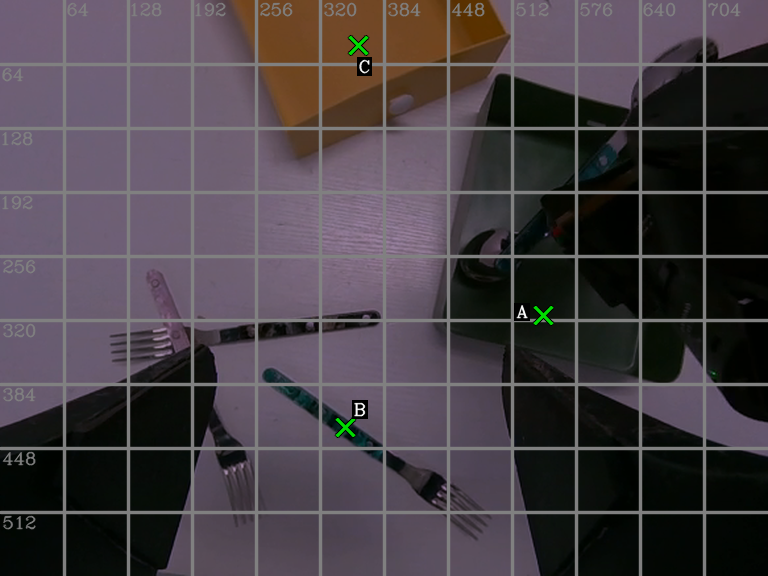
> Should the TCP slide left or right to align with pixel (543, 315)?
right
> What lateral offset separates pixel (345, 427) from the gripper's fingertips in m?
left 0.019
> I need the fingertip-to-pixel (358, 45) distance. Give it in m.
0.379
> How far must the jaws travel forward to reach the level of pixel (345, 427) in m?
0.104
